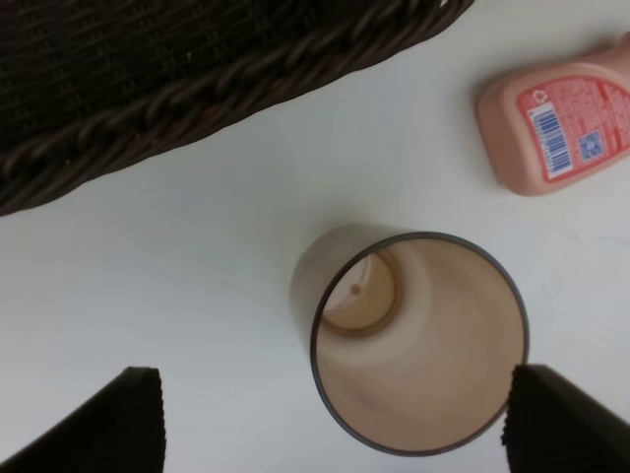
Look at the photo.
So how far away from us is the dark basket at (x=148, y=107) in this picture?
6.3 inches or so.
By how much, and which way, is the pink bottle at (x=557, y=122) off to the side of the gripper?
Probably 3.8 inches right.
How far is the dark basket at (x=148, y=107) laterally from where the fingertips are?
My estimate is 1.9 inches left.
